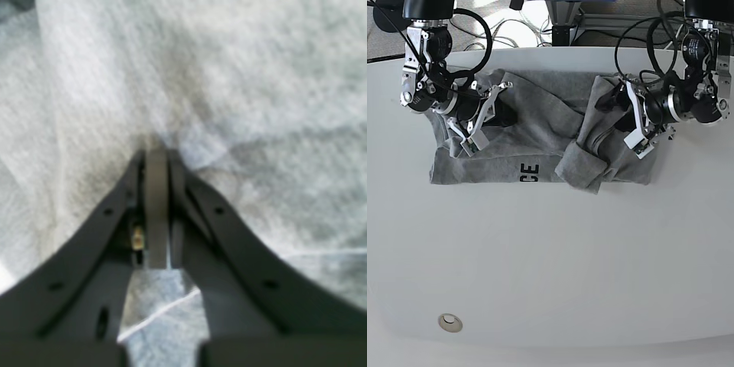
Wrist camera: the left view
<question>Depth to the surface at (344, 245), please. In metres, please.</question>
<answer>0.102m.</answer>
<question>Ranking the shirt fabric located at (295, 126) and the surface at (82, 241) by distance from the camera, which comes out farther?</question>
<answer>The shirt fabric located at (295, 126).</answer>
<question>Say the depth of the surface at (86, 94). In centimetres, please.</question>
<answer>12.1cm.</answer>
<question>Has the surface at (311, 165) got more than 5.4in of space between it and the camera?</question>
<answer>No.</answer>
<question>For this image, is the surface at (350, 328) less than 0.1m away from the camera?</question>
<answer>Yes.</answer>
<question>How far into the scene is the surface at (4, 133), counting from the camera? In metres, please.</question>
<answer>0.144m.</answer>
